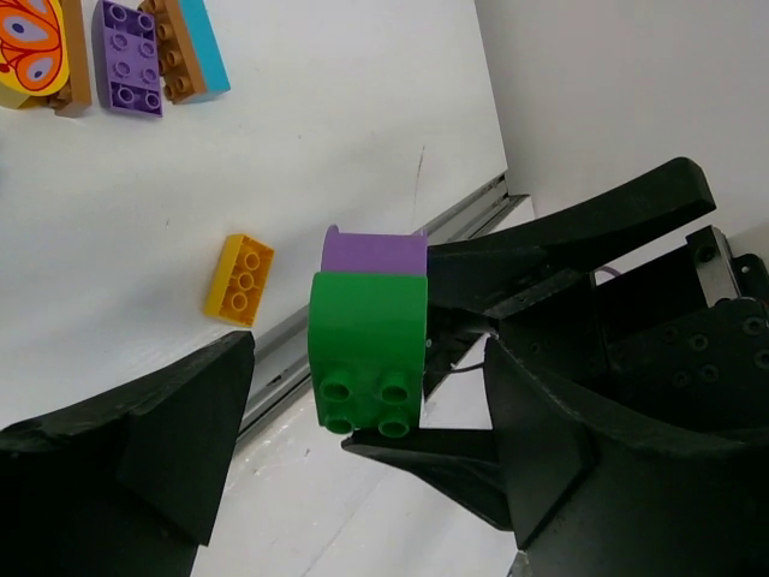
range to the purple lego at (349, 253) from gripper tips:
3 cm
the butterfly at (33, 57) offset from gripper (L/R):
17 cm left
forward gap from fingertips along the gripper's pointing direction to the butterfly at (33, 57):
16 cm
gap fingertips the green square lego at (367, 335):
2 cm
